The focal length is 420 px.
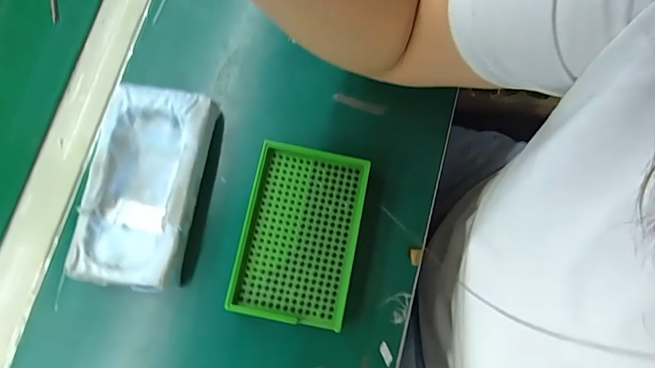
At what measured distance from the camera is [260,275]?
1.100 feet

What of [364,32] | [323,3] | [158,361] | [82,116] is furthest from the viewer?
[82,116]

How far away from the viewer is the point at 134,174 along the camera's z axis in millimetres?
342

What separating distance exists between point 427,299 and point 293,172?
237 millimetres

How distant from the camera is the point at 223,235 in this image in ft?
1.223

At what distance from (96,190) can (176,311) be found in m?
0.115

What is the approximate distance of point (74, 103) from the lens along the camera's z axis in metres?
0.374

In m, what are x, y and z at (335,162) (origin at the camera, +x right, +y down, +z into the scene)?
(0.007, -0.018, 0.348)

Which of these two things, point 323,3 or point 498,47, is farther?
point 498,47

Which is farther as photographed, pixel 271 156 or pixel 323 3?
pixel 271 156

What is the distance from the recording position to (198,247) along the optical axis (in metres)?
0.361

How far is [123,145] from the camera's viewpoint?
0.338m

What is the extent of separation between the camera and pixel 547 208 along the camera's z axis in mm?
260

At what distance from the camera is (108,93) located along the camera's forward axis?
1.224 ft

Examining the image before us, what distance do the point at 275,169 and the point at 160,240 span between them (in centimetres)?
10.7

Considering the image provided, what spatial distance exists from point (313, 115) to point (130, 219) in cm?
18.0

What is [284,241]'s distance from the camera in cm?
34.0

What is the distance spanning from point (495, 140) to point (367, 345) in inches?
13.57

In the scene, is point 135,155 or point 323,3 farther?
point 135,155

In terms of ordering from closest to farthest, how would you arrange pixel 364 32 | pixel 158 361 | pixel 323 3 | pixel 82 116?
pixel 323 3
pixel 364 32
pixel 158 361
pixel 82 116

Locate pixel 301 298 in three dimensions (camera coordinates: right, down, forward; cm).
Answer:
(-2.1, 9.1, 33.2)

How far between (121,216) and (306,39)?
0.201 meters

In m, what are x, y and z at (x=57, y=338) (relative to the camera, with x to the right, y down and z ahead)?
(-0.216, 0.124, 0.333)
